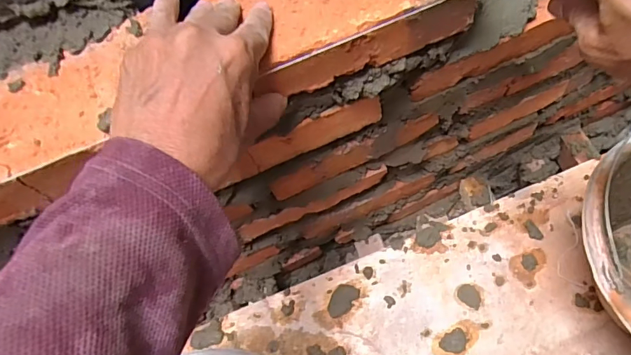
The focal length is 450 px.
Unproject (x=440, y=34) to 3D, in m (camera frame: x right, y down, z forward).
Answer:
(0.101, -0.115, 0.350)

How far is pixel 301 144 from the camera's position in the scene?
0.411m

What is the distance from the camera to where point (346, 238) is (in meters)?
0.638

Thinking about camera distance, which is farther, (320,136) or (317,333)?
(317,333)

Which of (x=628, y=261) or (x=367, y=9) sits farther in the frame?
(x=628, y=261)

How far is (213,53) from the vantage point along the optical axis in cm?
26.0

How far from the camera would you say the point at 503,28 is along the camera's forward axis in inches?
15.12

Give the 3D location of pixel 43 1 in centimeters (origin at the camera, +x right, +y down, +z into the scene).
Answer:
(-18.7, -12.5, 35.9)

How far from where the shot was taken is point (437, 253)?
1.908 ft

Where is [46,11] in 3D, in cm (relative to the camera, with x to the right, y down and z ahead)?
(-18.7, -11.9, 36.2)

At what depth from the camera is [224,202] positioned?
44.3 centimetres

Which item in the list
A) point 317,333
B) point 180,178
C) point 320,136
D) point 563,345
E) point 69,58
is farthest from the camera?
point 317,333

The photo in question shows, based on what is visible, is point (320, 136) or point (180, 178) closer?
point (180, 178)

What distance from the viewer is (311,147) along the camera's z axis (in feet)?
1.378

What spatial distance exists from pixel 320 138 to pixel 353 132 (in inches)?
1.42

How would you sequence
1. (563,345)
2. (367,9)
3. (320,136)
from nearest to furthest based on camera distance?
1. (367,9)
2. (320,136)
3. (563,345)

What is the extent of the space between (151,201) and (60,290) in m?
0.051

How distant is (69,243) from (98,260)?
0.015m

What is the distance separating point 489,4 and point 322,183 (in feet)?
0.795

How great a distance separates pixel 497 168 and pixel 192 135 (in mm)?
499

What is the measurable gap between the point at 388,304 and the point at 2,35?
45.3 centimetres

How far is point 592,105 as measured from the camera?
59.1 cm

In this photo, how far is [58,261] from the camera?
0.721ft
